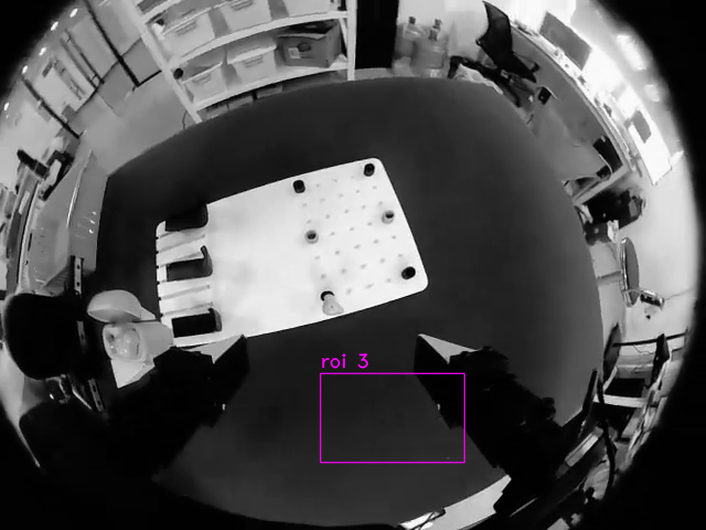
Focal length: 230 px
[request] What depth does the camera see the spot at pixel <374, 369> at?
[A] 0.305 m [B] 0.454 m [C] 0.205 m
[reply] [C]
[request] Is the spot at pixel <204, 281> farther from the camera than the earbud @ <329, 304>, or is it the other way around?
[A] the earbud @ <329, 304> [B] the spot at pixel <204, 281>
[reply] [B]
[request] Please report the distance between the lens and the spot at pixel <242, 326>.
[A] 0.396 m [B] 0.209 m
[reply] [B]
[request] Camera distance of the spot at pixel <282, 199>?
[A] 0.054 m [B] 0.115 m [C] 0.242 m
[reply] [C]
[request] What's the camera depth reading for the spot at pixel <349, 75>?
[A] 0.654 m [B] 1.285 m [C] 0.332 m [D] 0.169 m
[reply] [B]
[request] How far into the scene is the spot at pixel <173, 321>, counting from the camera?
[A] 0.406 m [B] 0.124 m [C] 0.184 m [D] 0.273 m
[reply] [C]
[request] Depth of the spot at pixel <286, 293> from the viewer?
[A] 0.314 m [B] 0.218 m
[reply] [B]
